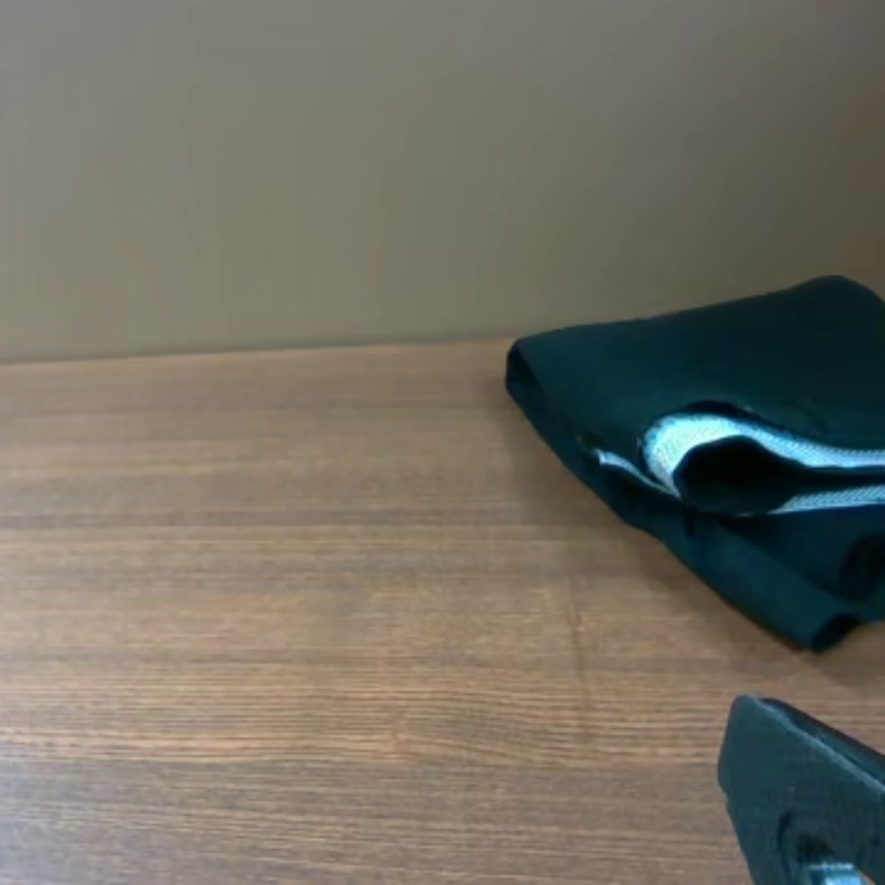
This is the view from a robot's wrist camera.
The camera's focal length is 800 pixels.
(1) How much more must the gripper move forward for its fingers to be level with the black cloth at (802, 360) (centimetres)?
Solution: 34.4cm
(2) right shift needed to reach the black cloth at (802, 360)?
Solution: Yes
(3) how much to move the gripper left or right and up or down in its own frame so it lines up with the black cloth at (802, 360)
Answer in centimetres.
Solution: Right by 24.3cm, down by 6.9cm
